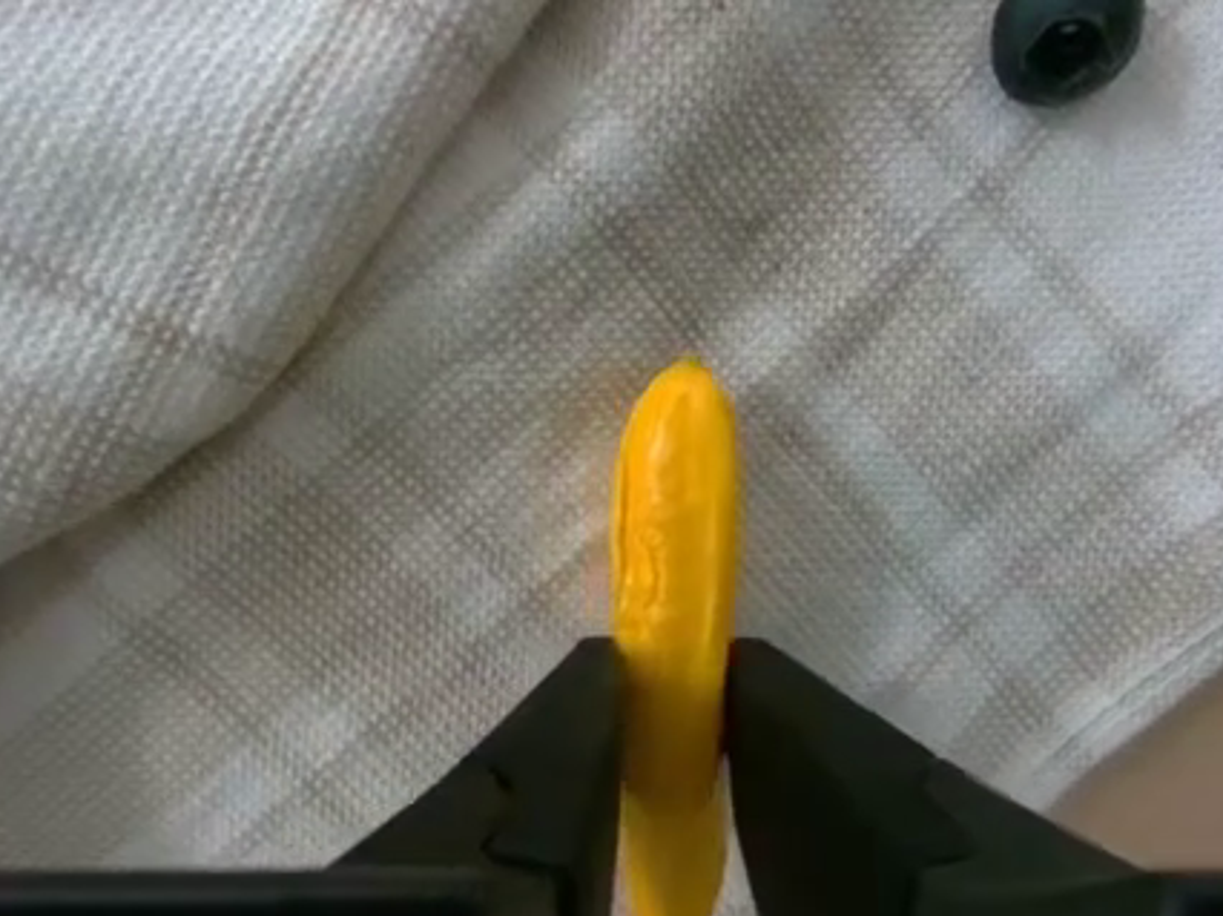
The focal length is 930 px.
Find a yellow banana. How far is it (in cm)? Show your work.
Location: (676, 460)
Edge pixels: (621, 657), (724, 657)
Apparent span = 724 - 621 = 103 px
Actual span ~ 1.1 cm
Distance from the camera = focal length * actual span / apparent span = 930 * 1.1 / 103 = 9.9 cm
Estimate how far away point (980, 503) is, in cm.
11.5
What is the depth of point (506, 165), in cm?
10.0
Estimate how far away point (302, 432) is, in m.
0.103
